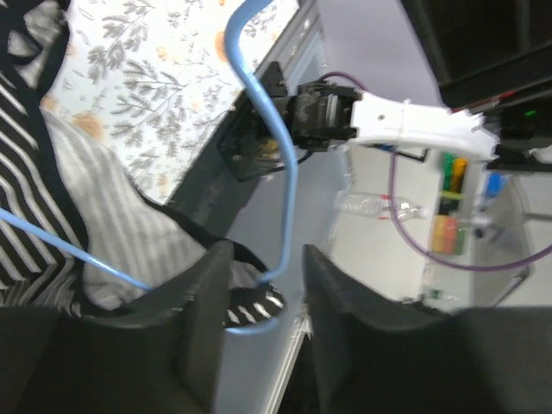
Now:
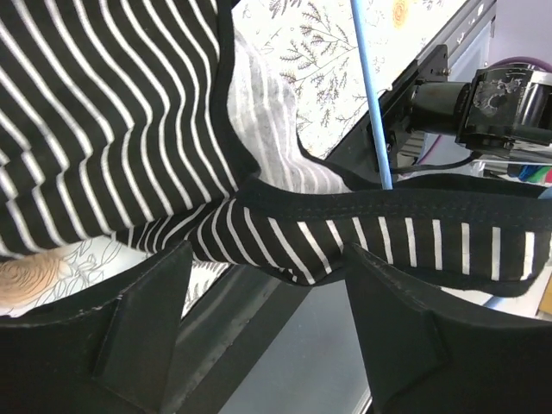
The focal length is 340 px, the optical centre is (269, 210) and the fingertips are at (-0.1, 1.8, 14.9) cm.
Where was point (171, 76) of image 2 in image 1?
out of view
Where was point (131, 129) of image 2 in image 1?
out of view
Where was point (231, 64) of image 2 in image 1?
[50, 148]
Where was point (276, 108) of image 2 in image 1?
[105, 172]
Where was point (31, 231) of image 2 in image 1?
out of view
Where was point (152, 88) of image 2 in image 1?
out of view
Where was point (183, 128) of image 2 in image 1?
[19, 208]
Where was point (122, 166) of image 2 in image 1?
out of view
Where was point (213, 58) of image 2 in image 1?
[29, 149]
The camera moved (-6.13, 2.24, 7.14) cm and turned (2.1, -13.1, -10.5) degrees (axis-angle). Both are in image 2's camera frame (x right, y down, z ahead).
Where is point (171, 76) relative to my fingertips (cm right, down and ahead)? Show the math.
Match in image 1: out of view, so can't triangulate
Depth ≈ 15.1 cm
Right of the camera = (x - centre x) × depth / focal length = (171 - 269) × 15.1 / 340 = -4.4 cm
Down from the camera = (y - centre y) × depth / focal length = (76 - 210) × 15.1 / 340 = -6.0 cm
From the fingertips = (right, down, depth) - fingertips = (-4.4, -6.0, 15.1) - (-0.1, 1.8, 14.9) = (-4.3, -7.8, 0.2) cm
Is that point where the fingertips would close? no
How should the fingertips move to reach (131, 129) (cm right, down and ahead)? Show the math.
Match in image 1: out of view, so can't triangulate
Depth ≈ 14.2 cm
Right of the camera = (x - centre x) × depth / focal length = (131 - 269) × 14.2 / 340 = -5.8 cm
Down from the camera = (y - centre y) × depth / focal length = (129 - 210) × 14.2 / 340 = -3.4 cm
From the fingertips = (right, down, depth) - fingertips = (-5.8, -3.4, 14.2) - (-0.1, 1.8, 14.9) = (-5.7, -5.2, -0.7) cm
Is that point where the fingertips would close? no
